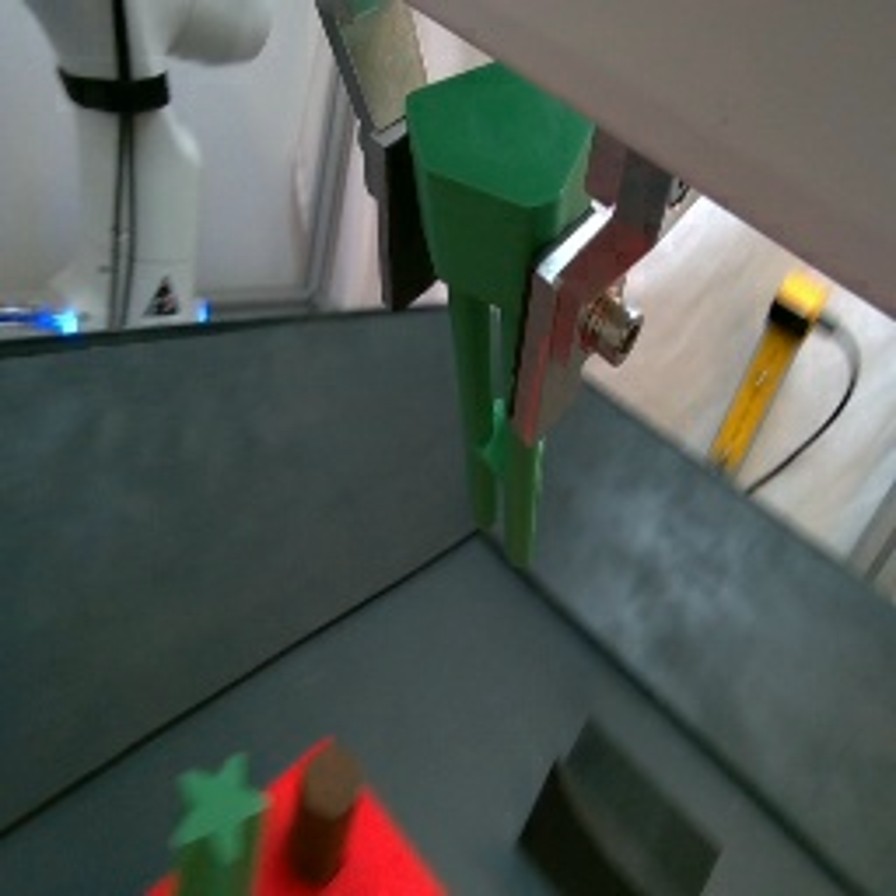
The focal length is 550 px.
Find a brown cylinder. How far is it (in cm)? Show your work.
Pixel: (330, 789)
Endpoints: (299, 807), (350, 820)
Size in the image = sqrt((350 - 299)^2 + (820 - 807)^2) = 53 px
Real size ≈ 2.7 cm
Depth = focal length * real size / size in the image = 550 * 2.7 / 53 = 28.0 cm
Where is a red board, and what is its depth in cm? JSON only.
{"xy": [379, 859], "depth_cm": 32.1}
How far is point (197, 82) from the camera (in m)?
0.857
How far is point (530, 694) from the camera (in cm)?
52.2
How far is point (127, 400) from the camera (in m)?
0.389
